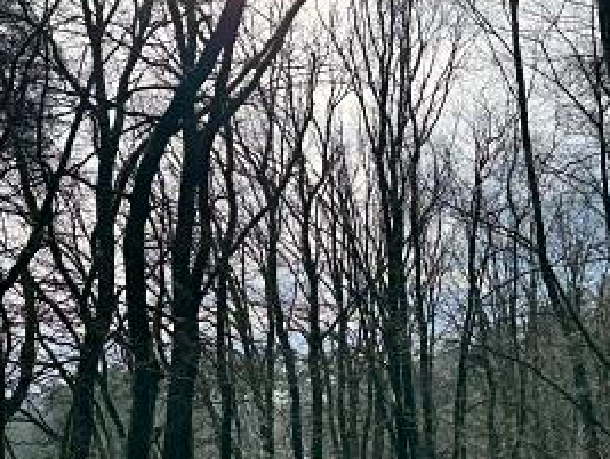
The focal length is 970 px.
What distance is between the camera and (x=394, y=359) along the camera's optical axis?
24369mm

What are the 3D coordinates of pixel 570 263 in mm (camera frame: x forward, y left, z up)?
(15152, -4105, -542)

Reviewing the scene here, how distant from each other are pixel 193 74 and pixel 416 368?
24.1 m

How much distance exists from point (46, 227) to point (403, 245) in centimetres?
1107

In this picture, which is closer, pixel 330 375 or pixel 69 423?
pixel 69 423

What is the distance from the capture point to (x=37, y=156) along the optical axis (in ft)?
53.3

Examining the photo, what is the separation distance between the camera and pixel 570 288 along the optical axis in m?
20.2

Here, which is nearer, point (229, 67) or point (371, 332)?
point (229, 67)

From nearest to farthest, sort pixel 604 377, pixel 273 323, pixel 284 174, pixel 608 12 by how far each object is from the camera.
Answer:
pixel 608 12 → pixel 604 377 → pixel 284 174 → pixel 273 323

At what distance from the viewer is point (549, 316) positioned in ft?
79.3

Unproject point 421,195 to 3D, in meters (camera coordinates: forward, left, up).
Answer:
(26.36, -3.12, 0.89)

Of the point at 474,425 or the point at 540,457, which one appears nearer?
the point at 540,457

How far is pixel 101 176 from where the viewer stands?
16825 millimetres

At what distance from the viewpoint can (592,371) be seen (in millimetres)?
21510

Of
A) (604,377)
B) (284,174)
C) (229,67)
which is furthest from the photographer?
(284,174)

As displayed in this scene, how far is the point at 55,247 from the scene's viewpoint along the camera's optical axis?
18.5 metres

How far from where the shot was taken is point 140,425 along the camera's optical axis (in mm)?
11046

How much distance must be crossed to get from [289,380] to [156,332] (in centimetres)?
1592

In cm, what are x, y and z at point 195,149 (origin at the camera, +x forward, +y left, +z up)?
(1351, 150, 108)

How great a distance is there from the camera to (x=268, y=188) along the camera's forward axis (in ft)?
77.2

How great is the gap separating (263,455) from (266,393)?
9.53 ft

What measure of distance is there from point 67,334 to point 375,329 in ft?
42.1

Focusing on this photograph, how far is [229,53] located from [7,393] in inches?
291
